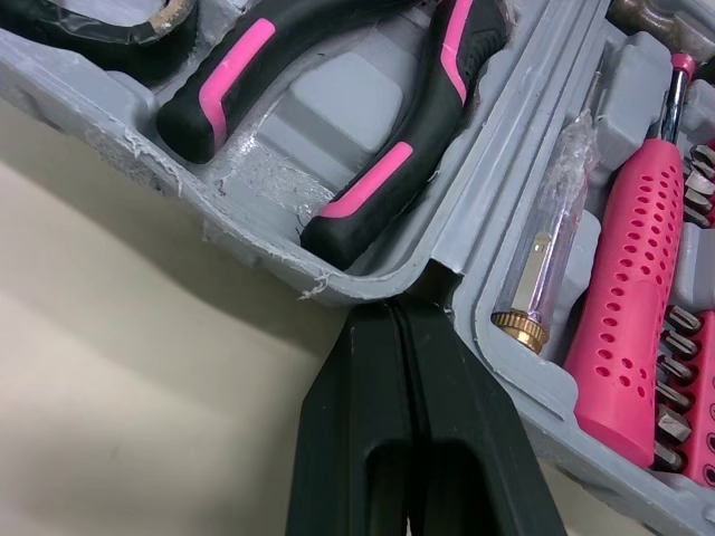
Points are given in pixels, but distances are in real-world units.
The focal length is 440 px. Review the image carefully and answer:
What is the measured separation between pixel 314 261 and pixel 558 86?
0.311ft

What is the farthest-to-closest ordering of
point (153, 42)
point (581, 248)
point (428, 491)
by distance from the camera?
1. point (581, 248)
2. point (153, 42)
3. point (428, 491)

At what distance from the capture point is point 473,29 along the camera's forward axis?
116 mm

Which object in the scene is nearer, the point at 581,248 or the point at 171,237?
the point at 171,237

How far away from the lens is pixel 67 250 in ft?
0.281

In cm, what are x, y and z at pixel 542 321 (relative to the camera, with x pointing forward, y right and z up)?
(9.5, 4.1, -1.1)

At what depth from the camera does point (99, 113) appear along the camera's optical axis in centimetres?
7.0

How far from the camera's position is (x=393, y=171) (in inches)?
3.65

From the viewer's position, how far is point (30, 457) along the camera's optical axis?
74 millimetres

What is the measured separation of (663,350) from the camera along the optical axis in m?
0.113

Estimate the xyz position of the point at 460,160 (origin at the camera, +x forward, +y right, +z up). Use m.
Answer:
(0.102, 0.025, 0.025)

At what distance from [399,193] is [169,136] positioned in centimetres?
4.6

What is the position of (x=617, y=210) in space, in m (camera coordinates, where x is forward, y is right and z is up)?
(0.121, 0.073, 0.016)

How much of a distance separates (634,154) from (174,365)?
13.9 centimetres

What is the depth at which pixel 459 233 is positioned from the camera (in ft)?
0.305

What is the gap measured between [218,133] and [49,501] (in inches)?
2.77

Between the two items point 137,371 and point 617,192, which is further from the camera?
point 617,192

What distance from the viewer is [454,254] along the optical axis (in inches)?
3.55

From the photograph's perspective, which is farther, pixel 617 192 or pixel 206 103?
pixel 617 192

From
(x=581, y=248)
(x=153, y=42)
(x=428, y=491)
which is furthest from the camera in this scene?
(x=581, y=248)

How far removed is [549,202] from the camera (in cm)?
11.1

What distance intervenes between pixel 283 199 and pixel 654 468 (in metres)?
0.105

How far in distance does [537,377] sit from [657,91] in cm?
12.0
